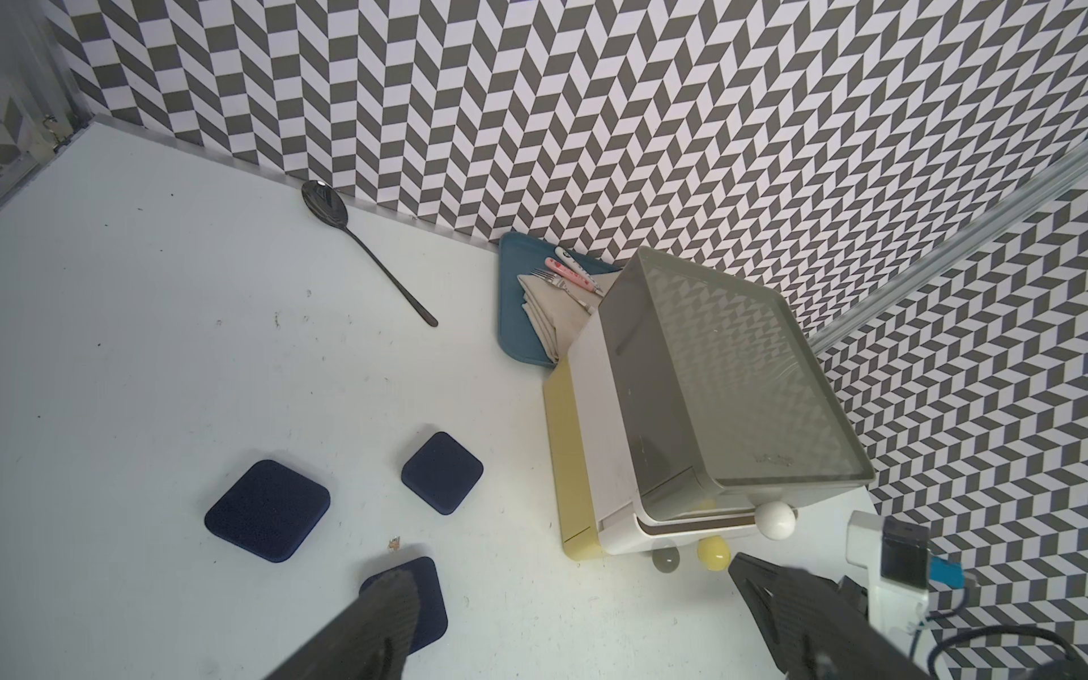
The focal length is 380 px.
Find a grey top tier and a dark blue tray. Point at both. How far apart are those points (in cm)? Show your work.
Grey top tier: pixel (738, 428), depth: about 28.2 cm
Dark blue tray: pixel (523, 251), depth: about 56.8 cm
Offset in the image plane: about 28.2 cm
Depth offset = 56.8 - 28.2 = 28.6 cm
Total distance = sqrt(offset in the image plane^2 + depth offset^2) = sqrt(28.2^2 + 28.6^2) = 40.2 cm
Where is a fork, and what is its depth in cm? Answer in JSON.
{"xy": [545, 275], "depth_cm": 55.5}
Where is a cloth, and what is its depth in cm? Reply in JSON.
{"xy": [557, 317], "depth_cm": 50.4}
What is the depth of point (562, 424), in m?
0.417
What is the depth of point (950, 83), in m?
0.486
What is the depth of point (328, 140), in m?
0.435
